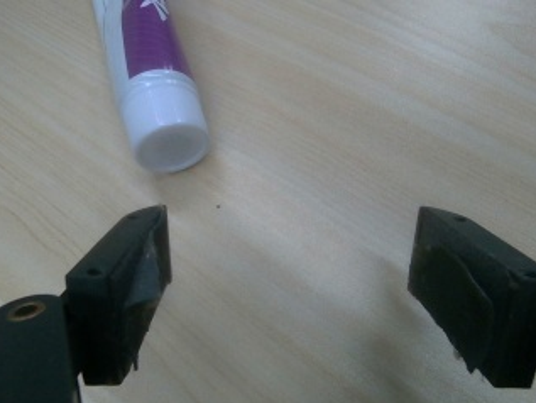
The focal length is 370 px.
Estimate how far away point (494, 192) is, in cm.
12.7
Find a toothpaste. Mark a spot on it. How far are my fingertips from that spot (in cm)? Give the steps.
Where the fingertips would meet: pixel (285, 224), depth ~ 11.2 cm
Toothpaste: pixel (153, 83), depth ~ 11.9 cm
Ahead = object depth - fingertip depth = 11.9 - 11.2 = 0.7 cm
Right of the fingertips ~ -4.2 cm
Down from the fingertips ~ -4.5 cm
Distance = sqrt(ahead**2 + right**2 + down**2) = sqrt(0.7**2 + (-4.2)**2 + (-4.5)**2) = 6.2 cm
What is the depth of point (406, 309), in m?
0.115
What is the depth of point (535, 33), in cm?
15.2
